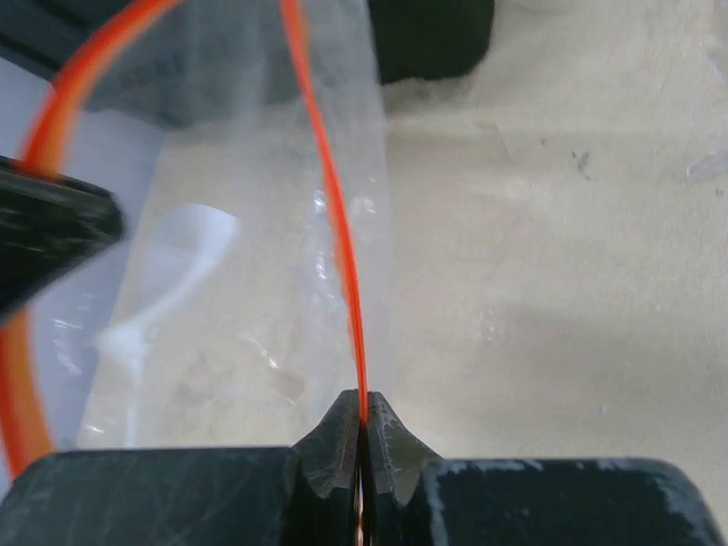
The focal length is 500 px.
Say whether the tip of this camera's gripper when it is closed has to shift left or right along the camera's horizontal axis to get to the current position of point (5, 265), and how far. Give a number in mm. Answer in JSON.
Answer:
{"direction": "left", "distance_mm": 88}

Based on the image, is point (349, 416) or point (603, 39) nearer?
point (349, 416)

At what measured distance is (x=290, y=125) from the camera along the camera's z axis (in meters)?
0.441

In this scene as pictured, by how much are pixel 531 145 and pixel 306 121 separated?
208 mm

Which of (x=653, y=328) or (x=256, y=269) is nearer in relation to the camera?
(x=653, y=328)

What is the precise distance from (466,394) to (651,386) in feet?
0.323

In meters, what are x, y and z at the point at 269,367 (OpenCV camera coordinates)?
(-0.077, 0.077, 0.399)

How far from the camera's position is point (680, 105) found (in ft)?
0.832

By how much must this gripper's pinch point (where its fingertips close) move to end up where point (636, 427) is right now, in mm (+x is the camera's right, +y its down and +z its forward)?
(134, 38, 92)

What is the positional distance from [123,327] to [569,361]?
1.563 feet

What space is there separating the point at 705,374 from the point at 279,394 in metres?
0.282

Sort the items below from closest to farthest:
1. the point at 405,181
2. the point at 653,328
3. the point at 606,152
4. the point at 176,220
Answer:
1. the point at 653,328
2. the point at 606,152
3. the point at 405,181
4. the point at 176,220

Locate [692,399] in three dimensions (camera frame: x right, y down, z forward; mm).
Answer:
(154, 59, 226)

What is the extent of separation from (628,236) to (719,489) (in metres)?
0.125

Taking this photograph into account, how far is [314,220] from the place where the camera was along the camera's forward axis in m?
0.400

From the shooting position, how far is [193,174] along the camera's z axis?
0.521m

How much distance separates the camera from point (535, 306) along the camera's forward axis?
0.916 feet

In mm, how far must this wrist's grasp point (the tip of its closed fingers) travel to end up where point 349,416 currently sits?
34

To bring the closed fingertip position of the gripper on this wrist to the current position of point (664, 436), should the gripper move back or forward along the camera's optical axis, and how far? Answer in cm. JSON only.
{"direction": "forward", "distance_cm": 8.4}

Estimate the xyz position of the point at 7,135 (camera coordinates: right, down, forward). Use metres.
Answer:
(-0.346, -0.133, 0.480)

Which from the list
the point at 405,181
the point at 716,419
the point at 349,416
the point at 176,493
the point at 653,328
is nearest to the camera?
the point at 176,493

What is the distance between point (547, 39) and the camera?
30.7cm

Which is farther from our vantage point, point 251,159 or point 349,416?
point 251,159

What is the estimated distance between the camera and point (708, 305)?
23.0 centimetres

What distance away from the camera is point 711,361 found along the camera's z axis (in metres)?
0.225

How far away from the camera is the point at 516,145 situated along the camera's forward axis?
0.306 m

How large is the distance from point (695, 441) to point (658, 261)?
87 millimetres
